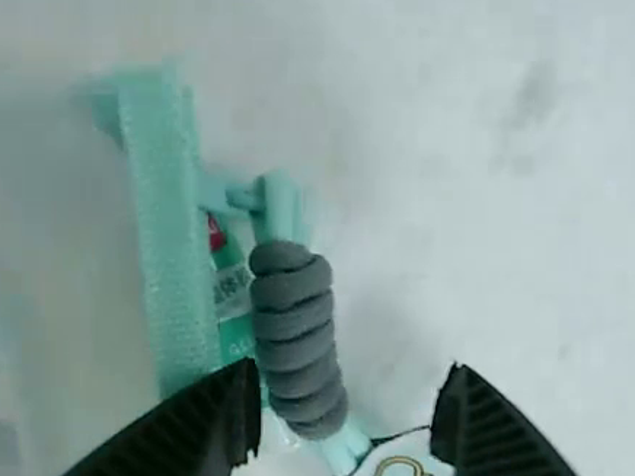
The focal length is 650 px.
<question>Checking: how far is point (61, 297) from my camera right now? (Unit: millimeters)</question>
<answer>Around 153 millimeters</answer>
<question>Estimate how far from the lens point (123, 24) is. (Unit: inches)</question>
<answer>Around 5.9 inches</answer>
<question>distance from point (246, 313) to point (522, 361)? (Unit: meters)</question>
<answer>Around 0.079 meters</answer>
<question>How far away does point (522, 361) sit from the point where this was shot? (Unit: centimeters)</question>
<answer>Around 17.7 centimeters</answer>
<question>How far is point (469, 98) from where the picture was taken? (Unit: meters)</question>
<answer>Around 0.166 meters</answer>
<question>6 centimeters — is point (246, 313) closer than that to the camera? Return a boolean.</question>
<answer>False</answer>
